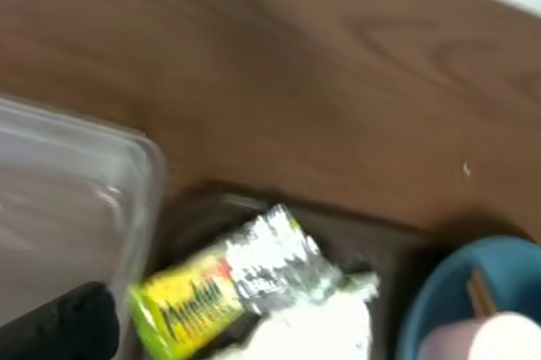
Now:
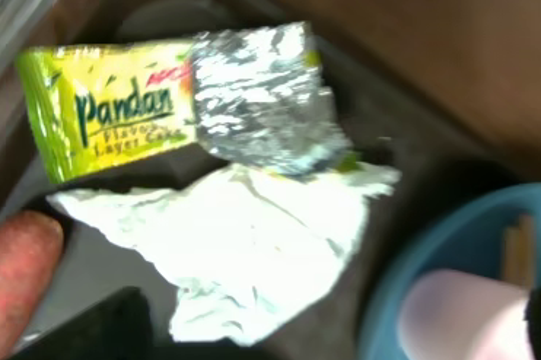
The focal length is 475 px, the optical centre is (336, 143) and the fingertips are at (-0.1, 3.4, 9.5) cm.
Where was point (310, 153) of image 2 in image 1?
[318, 286]
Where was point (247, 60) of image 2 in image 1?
[257, 243]
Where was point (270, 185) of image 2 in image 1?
[299, 317]
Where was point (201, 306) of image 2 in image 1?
out of view
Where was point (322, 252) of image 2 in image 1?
[349, 351]
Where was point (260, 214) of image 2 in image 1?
[300, 341]
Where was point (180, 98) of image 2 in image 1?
[224, 285]
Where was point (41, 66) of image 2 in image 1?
[137, 299]
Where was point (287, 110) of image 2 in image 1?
[293, 264]
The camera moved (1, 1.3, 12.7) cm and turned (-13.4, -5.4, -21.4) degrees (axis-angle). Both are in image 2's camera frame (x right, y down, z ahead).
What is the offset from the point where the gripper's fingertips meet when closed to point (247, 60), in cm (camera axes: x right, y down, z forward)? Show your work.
Same point in image 1: (257, 243)
Lens distortion: small
With the camera's turn undone = (257, 243) rotated by (13.4, 5.4, 21.4) degrees = (293, 106)
Parallax in x = 293 − 247 = 46 px
Pixels from centre = 293 − 336 = -43 px
Depth = (focal length × move right − pixels from centre × move ahead) ÷ parallax = (475 × 1 − (-43) × 12.7) ÷ 46 = (475 − (-546.1)) ÷ 46 = 1021.1 ÷ 46 = 22.2 cm
Right of the camera = (x − centre x) × depth ÷ focal length = (247 − 336) × 22.2 ÷ 475 = -4.2 cm
Down from the camera = (y − centre y) × depth ÷ focal length = (60 − 143) × 22.2 ÷ 475 = -3.9 cm
Offset = (right, down, depth) − fingertips = (-4.2, -3.9, 22.2) − (-0.1, 3.4, 9.5) = (-4.1, -7.3, 12.7) cm
Would closing now pinch that exact spot? no
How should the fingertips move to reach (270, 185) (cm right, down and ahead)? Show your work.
Same point in image 1: (299, 317)
Lens distortion: small
With the camera's turn undone = (299, 317) rotated by (13.4, 5.4, 21.4) degrees = (306, 185)
Parallax in x = 306 − 270 = 36 px
Pixels from centre = 306 − 336 = -30 px
Depth = (focal length × move right − pixels from centre × move ahead) ÷ parallax = (475 × 1 − (-30) × 12.7) ÷ 36 = (475 − (-381)) ÷ 36 = 856 ÷ 36 = 23.8 cm
Right of the camera = (x − centre x) × depth ÷ focal length = (270 − 336) × 23.8 ÷ 475 = -3.3 cm
Down from the camera = (y − centre y) × depth ÷ focal length = (185 − 143) × 23.8 ÷ 475 = 2.1 cm
Offset = (right, down, depth) − fingertips = (-3.3, 2.1, 23.8) − (-0.1, 3.4, 9.5) = (-3.2, -1.3, 14.3) cm
Would closing now pinch that exact spot? no
